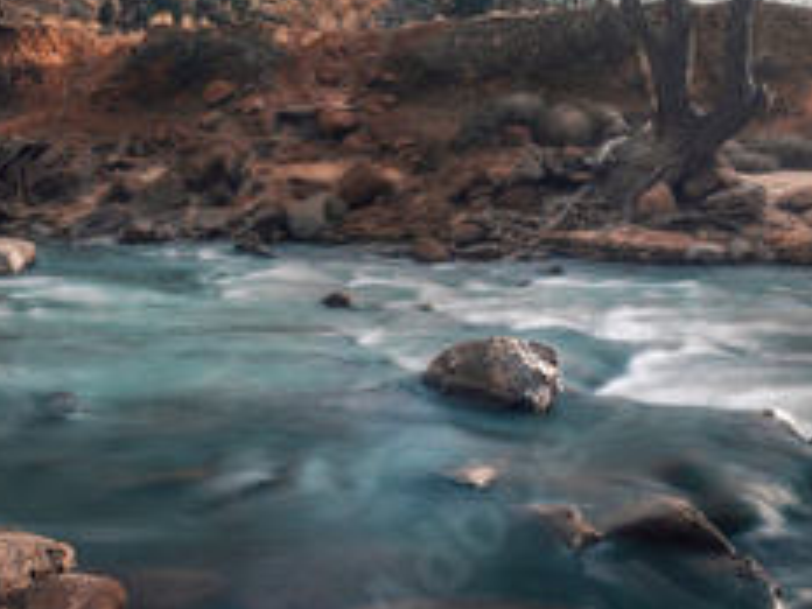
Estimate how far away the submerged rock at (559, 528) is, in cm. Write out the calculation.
Edges: (535, 504), (589, 547)
True span: about 29.9 cm
Span in the image = sqrt((589 - 535)^2 + (547 - 504)^2) = 69 px
Focal length: about 880 px
Distance = focal length * true span / span in the image = 880 * 29.9 / 69 = 381.3 cm
